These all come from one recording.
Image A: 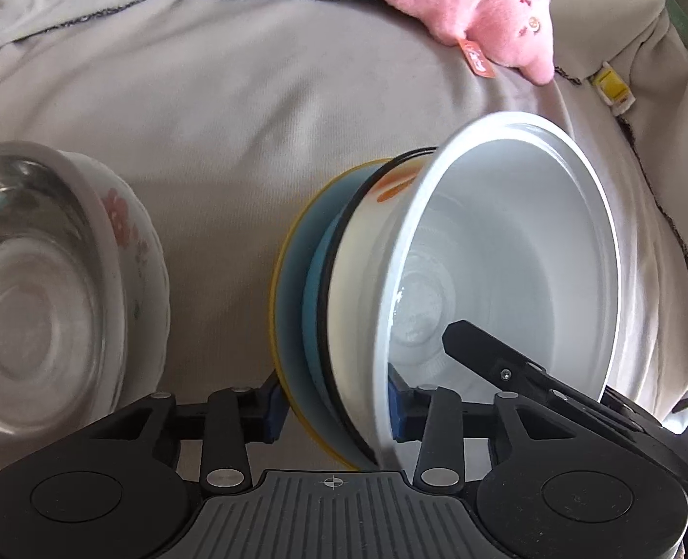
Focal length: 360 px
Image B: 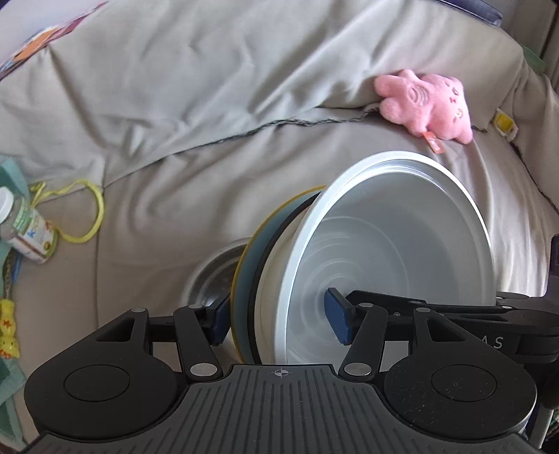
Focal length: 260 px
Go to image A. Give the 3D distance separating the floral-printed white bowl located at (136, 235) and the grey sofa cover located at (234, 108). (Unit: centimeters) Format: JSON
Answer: {"estimate_cm": 12.5}
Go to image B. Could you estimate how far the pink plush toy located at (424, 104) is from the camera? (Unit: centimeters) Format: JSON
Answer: {"estimate_cm": 40.4}
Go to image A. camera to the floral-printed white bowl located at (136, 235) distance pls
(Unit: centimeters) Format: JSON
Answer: {"estimate_cm": 15.6}
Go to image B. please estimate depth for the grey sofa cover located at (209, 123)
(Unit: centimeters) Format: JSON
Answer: {"estimate_cm": 43.0}
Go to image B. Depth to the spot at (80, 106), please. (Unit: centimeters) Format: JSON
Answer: {"estimate_cm": 31.9}
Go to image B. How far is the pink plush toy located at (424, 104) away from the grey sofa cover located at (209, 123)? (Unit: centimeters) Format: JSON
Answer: {"estimate_cm": 40.8}
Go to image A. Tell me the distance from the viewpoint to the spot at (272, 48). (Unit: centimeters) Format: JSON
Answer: {"estimate_cm": 25.5}
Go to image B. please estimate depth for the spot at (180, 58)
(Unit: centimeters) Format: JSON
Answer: {"estimate_cm": 31.8}
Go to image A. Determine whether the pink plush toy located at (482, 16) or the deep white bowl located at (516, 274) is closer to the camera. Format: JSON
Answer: {"estimate": "deep white bowl"}
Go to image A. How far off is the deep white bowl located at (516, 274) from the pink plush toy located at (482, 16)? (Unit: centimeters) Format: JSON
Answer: {"estimate_cm": 31.3}
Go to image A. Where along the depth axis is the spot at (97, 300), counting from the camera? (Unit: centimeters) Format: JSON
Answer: {"estimate_cm": 15.1}
